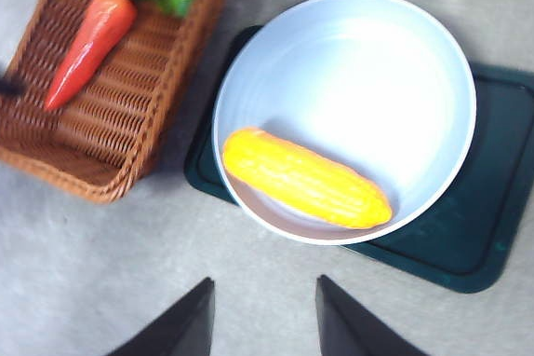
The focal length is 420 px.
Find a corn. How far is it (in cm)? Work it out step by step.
Position in the image: (317, 185)
Opposite edges: (225, 144), (390, 218)
Apparent size = sqrt((390 - 225)^2 + (218 - 144)^2) = 181 px
Physical size ≈ 13.4 cm
Distance = focal length * physical size / apparent size = 420 * 13.4 / 181 = 31.1 cm
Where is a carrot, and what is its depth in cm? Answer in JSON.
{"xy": [111, 13], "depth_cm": 40.0}
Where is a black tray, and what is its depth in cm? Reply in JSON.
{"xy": [456, 246], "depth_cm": 29.5}
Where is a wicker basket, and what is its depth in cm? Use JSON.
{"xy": [92, 147], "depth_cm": 41.7}
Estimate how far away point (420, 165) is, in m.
0.31
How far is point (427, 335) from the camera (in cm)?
29.2
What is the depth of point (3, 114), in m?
0.40
